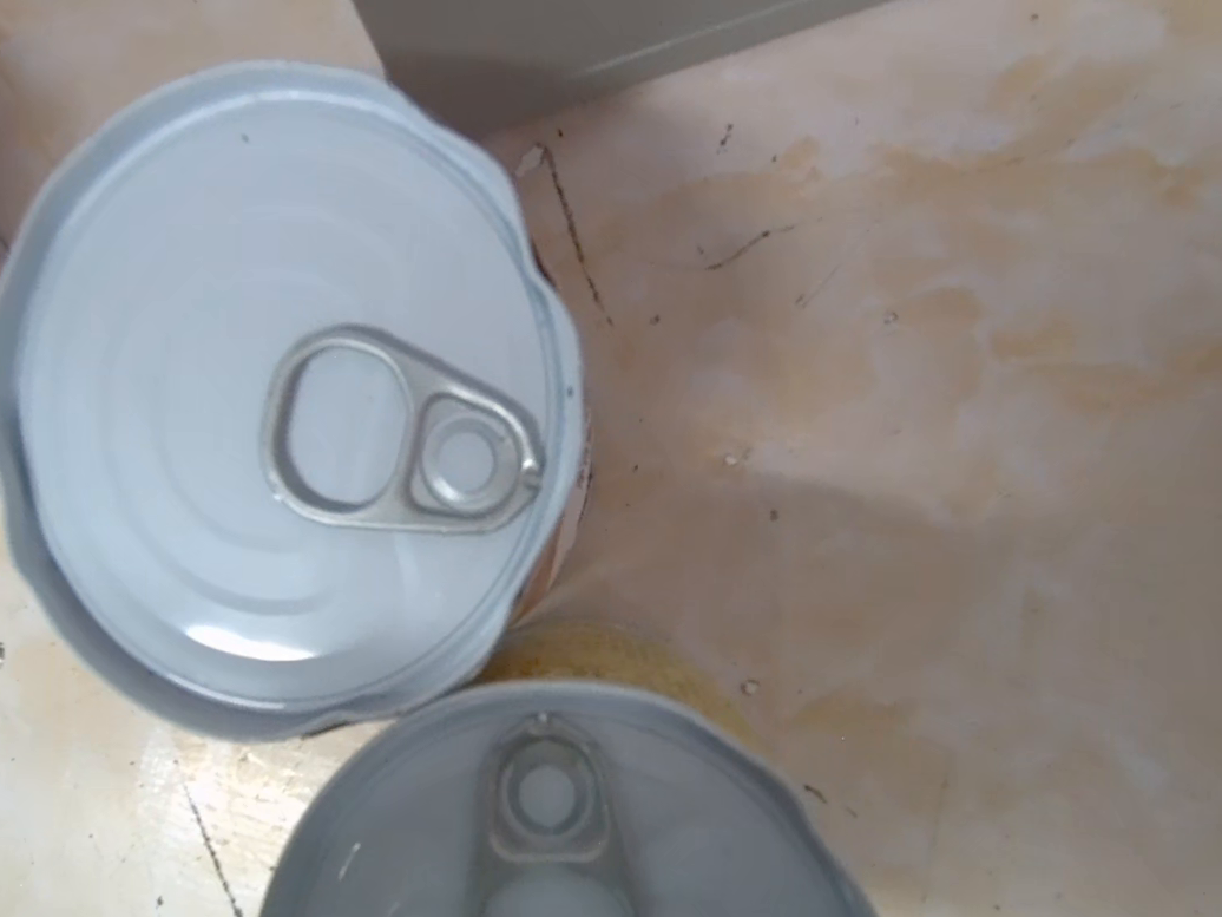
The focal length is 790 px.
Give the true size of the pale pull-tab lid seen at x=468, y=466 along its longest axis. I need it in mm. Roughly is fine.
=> around 33 millimeters
